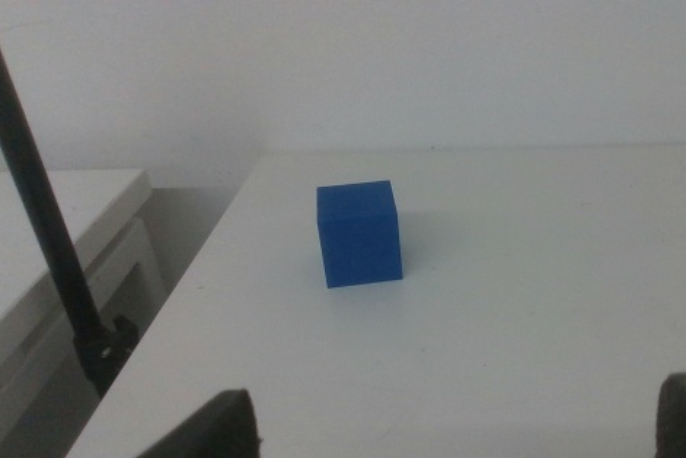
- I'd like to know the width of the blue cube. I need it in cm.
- 5.2 centimetres
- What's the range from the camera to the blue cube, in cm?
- 42.8 centimetres
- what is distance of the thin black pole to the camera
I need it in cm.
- 44.1 centimetres
